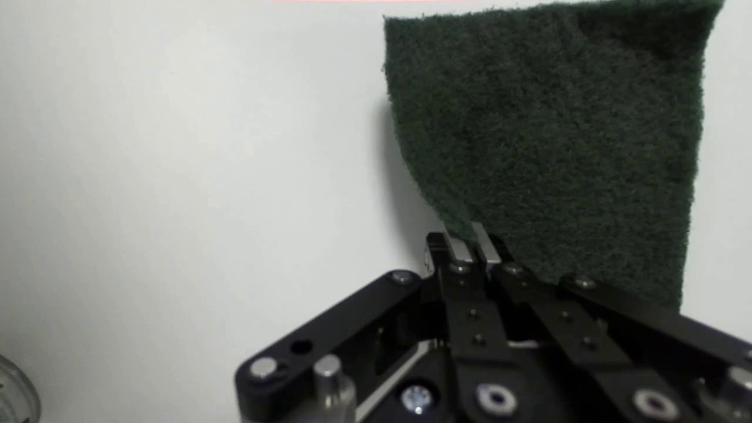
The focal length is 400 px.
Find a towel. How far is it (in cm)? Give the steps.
Pixel: (557, 140)
Edges: (392, 111), (697, 154)
Size in the image = sqrt((697 - 392)**2 + (154 - 111)**2) = 308 px
True size ~ 11.8 cm
Depth = focal length * true size / size in the image = 400 * 11.8 / 308 = 15.3 cm
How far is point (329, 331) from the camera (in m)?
0.10
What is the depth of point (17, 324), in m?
0.24
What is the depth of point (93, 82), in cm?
18.4
